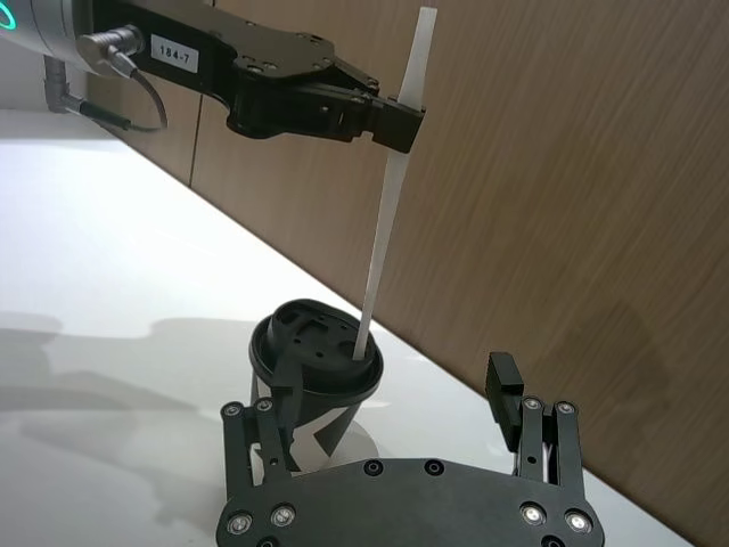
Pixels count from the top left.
How far into the scene is the spot at pixel (630, 499), counting from the camera?
A. 16 inches
B. 23 inches
A
Say how much deeper the spot at pixel (596, 366) sits than the spot at pixel (263, 117).
A. 5 inches
B. 9 inches
B
Tell me the distance between the camera and the spot at pixel (560, 504).
A. 2 inches
B. 4 inches
C. 1 inch
B
Is the spot at pixel (662, 413) nearer the camera than the spot at pixel (255, 260) is?
A. Yes
B. No
A
